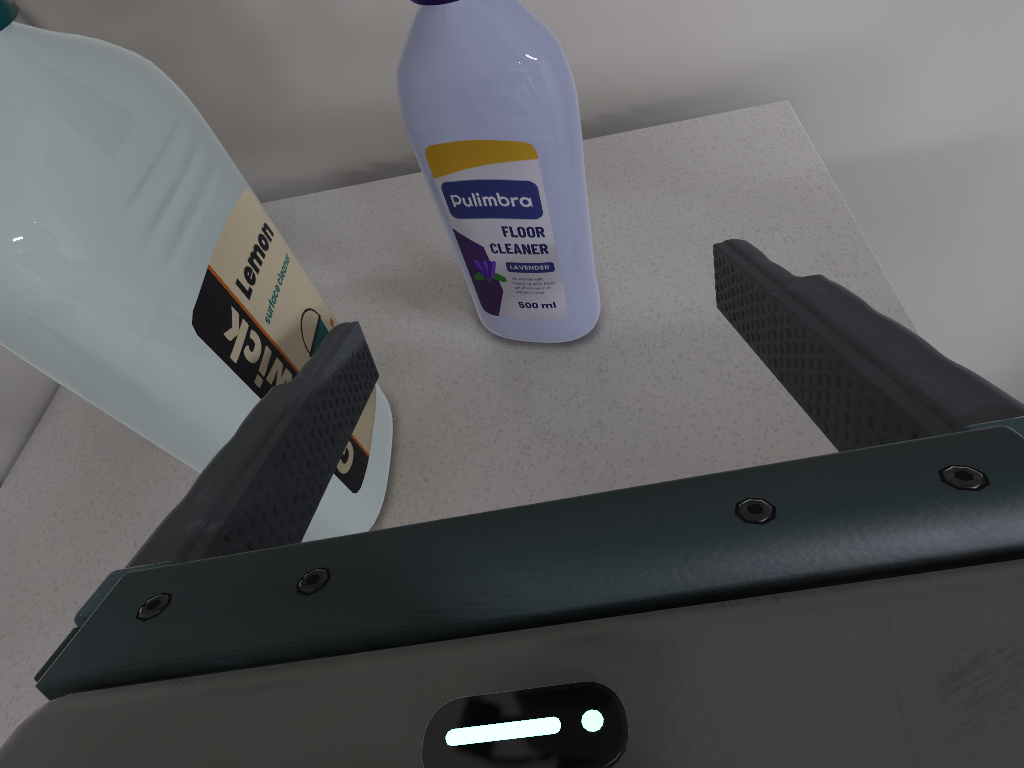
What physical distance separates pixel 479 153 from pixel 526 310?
10.9 centimetres

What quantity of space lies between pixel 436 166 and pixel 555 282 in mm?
92

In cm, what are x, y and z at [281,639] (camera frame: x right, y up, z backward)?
(-2.8, -3.1, -6.9)

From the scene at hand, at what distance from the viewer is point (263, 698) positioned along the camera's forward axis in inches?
2.42

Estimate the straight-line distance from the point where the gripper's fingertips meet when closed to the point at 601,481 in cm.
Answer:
13.9

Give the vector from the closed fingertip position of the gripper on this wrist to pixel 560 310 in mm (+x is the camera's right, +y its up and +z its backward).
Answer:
(21, 19, -140)

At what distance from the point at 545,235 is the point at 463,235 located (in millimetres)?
48

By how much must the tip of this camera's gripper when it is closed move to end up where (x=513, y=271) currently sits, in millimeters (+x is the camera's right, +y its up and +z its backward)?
(-8, 39, -119)

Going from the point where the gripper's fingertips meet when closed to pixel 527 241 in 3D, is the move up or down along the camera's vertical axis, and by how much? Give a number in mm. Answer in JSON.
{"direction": "up", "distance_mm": 51}

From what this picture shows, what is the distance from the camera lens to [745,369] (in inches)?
13.21

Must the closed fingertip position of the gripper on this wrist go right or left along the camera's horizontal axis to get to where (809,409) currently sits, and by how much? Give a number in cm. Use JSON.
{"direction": "right", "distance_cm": 6.3}

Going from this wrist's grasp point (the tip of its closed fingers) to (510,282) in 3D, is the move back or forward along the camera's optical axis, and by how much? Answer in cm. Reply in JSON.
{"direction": "forward", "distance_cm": 12.8}

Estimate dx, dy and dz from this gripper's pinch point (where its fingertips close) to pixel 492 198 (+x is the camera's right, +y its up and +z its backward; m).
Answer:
(-0.019, 0.068, -0.079)

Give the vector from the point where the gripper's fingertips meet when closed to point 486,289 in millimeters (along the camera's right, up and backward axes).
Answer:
(-24, 32, -141)

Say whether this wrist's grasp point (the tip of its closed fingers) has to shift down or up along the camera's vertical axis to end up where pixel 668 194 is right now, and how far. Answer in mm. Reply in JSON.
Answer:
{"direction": "up", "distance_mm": 123}

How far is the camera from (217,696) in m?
0.06

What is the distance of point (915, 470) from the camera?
0.07 meters

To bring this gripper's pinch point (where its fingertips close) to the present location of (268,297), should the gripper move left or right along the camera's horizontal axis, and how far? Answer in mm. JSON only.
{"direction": "left", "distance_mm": 110}

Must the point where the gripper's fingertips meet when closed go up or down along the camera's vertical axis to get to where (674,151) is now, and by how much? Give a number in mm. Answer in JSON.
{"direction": "up", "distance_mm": 169}

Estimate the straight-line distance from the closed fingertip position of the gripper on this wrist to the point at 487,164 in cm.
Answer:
10.4
